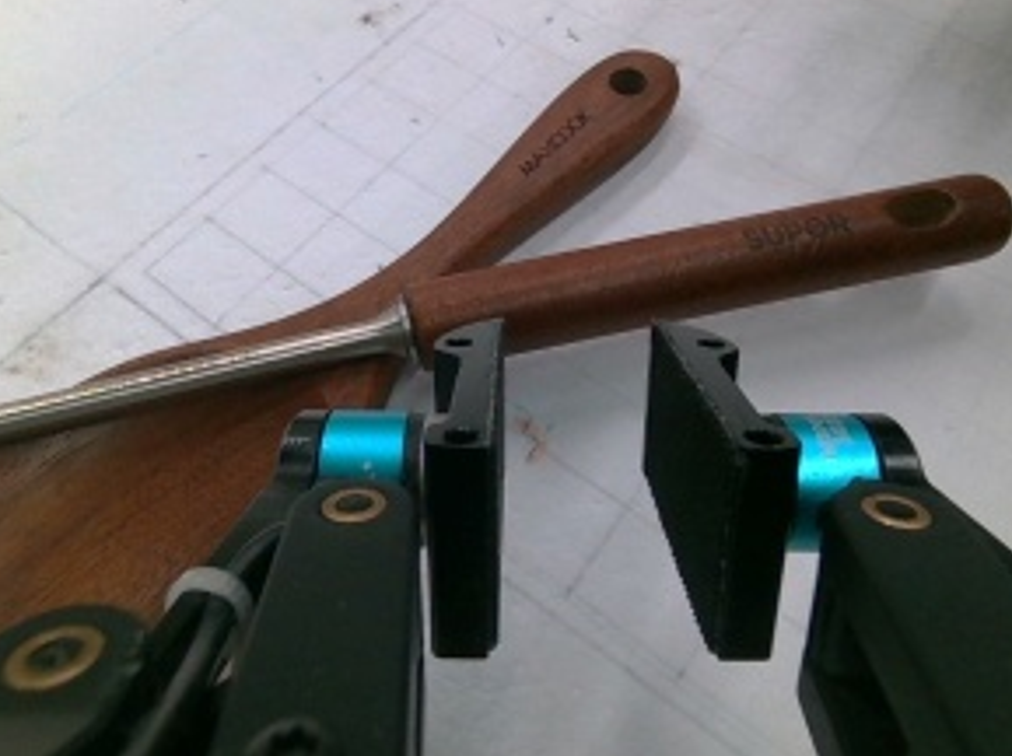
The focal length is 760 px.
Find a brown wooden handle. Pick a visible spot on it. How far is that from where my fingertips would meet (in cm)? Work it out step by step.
Where the fingertips would meet: at (569, 399), depth: about 11.4 cm
Brown wooden handle: at (590, 292), depth: about 13.9 cm
Forward = object depth - fingertip depth = 13.9 - 11.4 = 2.5 cm
Right of the fingertips: about 0.6 cm
Down from the fingertips: about -1.8 cm
Total distance = sqrt(forward^2 + right^2 + down^2) = sqrt(2.5^2 + 0.6^2 + (-1.8)^2) = 3.1 cm
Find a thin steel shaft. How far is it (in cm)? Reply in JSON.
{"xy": [99, 400], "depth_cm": 14.5}
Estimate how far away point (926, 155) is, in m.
0.197
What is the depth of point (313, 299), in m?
0.173
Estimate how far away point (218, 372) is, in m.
0.146
